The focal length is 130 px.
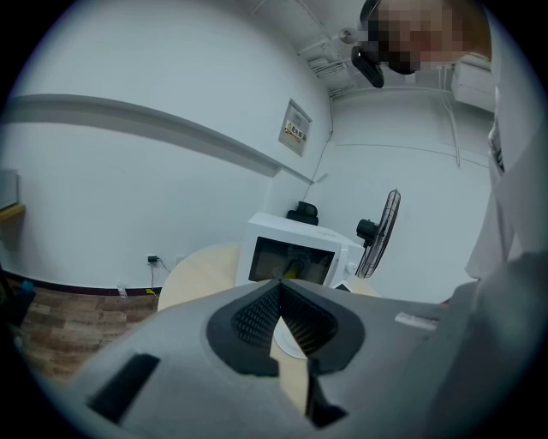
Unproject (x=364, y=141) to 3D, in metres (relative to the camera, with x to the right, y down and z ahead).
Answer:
(1.187, -1.031, 1.390)

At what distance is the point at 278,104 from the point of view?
104.8 centimetres

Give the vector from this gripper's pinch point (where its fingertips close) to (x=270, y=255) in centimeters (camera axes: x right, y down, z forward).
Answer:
(-2.7, 7.1, 29.5)

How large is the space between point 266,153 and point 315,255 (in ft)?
3.470

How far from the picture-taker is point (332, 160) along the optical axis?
1.684 meters

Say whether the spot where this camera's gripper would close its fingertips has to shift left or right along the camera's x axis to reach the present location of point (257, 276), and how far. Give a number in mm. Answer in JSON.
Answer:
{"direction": "left", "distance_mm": 72}

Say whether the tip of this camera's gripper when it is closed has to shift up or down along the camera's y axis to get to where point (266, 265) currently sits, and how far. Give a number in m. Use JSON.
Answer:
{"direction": "down", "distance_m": 0.105}

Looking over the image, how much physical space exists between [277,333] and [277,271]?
0.621 feet

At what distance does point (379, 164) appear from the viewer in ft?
4.161

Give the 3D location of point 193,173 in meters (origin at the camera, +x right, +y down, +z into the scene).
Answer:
(-0.666, -0.353, 0.904)

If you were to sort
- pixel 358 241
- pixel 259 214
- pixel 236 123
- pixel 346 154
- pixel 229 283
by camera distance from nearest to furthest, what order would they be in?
1. pixel 229 283
2. pixel 259 214
3. pixel 236 123
4. pixel 358 241
5. pixel 346 154

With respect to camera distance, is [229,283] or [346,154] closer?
[229,283]

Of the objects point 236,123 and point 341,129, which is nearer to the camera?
point 236,123

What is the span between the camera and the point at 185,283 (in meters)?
0.357

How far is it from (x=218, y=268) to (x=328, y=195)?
5.334 feet

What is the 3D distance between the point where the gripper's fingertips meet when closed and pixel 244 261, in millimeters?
322

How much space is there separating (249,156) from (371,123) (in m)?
1.722

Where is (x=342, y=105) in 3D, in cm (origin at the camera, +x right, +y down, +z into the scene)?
(107.3, -179.7, 155.0)

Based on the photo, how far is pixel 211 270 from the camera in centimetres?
47.9

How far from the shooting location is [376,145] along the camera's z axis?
1286 millimetres

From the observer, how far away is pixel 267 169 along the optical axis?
4.493ft

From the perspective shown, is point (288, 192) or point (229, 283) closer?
point (229, 283)

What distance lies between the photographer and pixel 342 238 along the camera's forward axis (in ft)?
1.595

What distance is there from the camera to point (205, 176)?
979mm

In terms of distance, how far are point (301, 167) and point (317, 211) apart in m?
0.617

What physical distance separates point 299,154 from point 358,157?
80.6 centimetres

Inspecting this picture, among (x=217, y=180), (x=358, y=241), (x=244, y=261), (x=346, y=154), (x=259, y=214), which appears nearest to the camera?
(x=244, y=261)
